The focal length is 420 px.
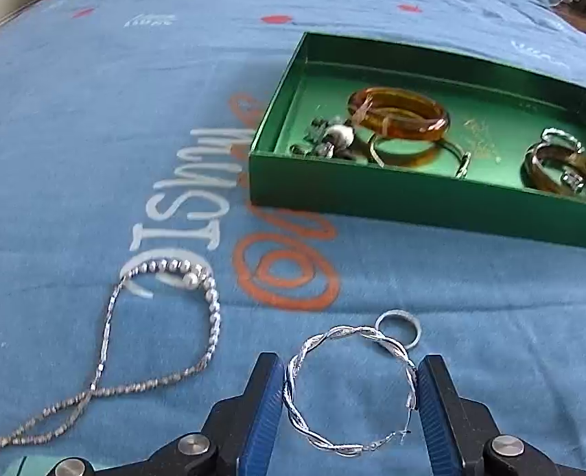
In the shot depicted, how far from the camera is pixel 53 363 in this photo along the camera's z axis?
0.549 feet

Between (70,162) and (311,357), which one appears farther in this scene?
(70,162)

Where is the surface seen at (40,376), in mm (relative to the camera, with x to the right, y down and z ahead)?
(-118, 61, 162)

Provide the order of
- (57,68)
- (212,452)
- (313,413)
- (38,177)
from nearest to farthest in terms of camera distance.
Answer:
(212,452) → (313,413) → (38,177) → (57,68)

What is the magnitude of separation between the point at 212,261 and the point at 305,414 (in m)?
0.088

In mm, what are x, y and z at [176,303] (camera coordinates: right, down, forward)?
(-54, 30, 190)

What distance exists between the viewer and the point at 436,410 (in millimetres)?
92

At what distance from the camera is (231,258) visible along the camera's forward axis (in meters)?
0.209

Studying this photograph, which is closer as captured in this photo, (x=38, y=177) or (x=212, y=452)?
(x=212, y=452)

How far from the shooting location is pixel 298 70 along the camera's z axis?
33.4cm

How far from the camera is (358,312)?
18.8 cm

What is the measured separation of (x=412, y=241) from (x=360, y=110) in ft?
0.341

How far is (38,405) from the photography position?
0.153 m

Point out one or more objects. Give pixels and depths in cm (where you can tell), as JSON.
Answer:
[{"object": "beaded silver necklace", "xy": [101, 377]}, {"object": "green tray", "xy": [465, 212], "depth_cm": 21.7}, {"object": "twisted silver bangle", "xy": [335, 449]}, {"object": "small silver ring", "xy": [400, 329]}]

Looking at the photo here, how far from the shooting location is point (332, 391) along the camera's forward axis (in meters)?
0.162

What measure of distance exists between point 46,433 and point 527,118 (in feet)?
1.370

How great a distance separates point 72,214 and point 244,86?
0.184 meters

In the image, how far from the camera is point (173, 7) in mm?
564
